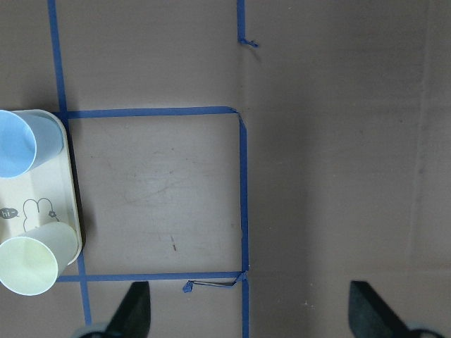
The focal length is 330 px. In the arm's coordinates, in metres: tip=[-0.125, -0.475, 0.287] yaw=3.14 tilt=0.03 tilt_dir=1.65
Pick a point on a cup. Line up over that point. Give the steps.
Cup: pixel (35, 257)
Going straight down, the gripper lands at: (237, 181)
Offset right in the picture ~ -0.282 m
Offset up in the picture ~ -0.096 m
Picture right, in the arm's axes = (cos(yaw), sin(yaw)) = (cos(3.14), sin(3.14)) = (-1.000, 0.002)
Picture up, in the arm's axes = (-sin(yaw), cos(yaw)) = (-0.002, -1.000)
Move = offset right * picture right + offset up * picture up = -0.282 * (-1.000, 0.002) + (-0.096) * (-0.002, -1.000) = (0.282, 0.095) m
New position = tip + move = (-0.125, -0.475) + (0.282, 0.095) = (0.157, -0.380) m
Length of the move = sqrt(0.282**2 + 0.095**2) = 0.298 m
Lined up already (within 0.02 m)? 0.298 >= 0.02, so no
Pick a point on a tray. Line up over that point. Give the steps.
Tray: pixel (36, 198)
Going straight down, the gripper lands at: (237, 181)
Offset right in the picture ~ -0.283 m
Offset up in the picture ~ -0.018 m
Picture right, in the arm's axes = (cos(yaw), sin(yaw)) = (cos(3.14), sin(3.14)) = (-1.000, 0.002)
Picture up, in the arm's axes = (-sin(yaw), cos(yaw)) = (-0.002, -1.000)
Move = offset right * picture right + offset up * picture up = -0.283 * (-1.000, 0.002) + (-0.018) * (-0.002, -1.000) = (0.283, 0.017) m
New position = tip + move = (-0.125, -0.475) + (0.283, 0.017) = (0.158, -0.458) m
Length of the move = sqrt(0.283**2 + 0.017**2) = 0.284 m
Lined up already (within 0.02 m)? 0.284 >= 0.02, so no
